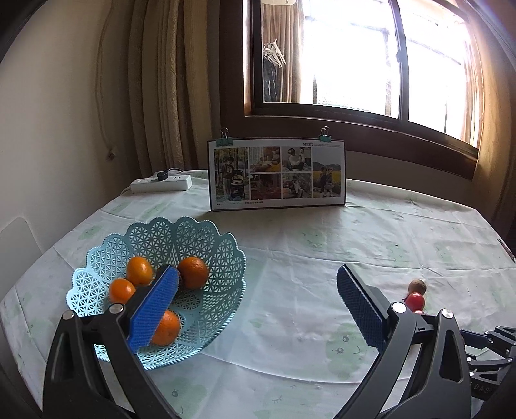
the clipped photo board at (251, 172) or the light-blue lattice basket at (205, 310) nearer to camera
the light-blue lattice basket

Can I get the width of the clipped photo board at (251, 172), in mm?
140 mm

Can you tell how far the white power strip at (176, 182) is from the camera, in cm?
49.3 cm

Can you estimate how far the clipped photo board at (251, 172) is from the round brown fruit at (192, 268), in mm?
238 mm

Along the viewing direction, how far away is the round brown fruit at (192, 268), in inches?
8.3 in

